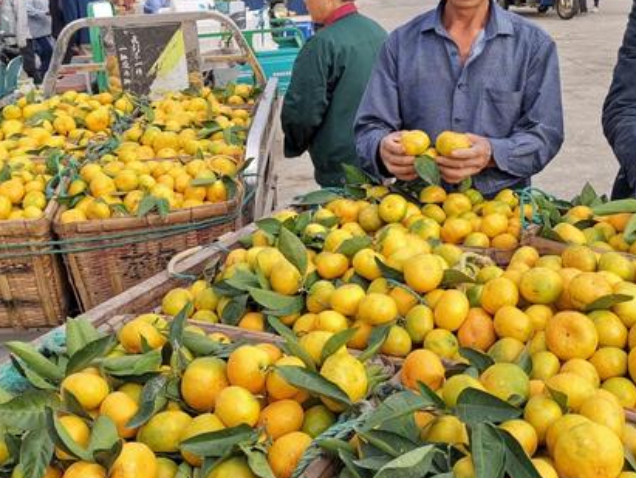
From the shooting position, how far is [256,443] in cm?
146

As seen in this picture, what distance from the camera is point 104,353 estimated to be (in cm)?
179

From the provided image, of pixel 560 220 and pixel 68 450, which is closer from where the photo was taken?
pixel 68 450

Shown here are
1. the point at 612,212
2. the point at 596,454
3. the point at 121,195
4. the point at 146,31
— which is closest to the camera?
the point at 596,454

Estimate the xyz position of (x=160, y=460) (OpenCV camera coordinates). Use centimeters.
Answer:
(-30, 41, 151)

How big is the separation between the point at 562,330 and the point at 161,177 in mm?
2132

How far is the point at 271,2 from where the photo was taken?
13821 millimetres

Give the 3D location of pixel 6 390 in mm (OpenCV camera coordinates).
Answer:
(-707, 342, 1832)

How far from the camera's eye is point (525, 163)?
8.16 feet

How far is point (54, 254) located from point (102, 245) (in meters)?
0.20

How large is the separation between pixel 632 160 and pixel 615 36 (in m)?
12.3

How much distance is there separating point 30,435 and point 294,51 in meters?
6.20

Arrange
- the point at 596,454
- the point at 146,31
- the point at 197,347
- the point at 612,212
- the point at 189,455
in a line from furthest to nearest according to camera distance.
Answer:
the point at 146,31
the point at 612,212
the point at 197,347
the point at 189,455
the point at 596,454

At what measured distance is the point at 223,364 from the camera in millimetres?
1666

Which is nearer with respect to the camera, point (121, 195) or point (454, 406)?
point (454, 406)

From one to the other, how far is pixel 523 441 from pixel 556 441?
53 mm

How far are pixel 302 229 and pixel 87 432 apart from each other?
940 mm

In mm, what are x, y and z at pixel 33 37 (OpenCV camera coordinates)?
(-3415, -2424, 9287)

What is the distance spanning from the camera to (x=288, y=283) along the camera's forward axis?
2.01 metres

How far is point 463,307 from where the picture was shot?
1.78 meters

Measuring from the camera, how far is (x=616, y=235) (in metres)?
2.11

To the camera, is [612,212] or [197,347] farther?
[612,212]

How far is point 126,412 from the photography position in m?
1.58
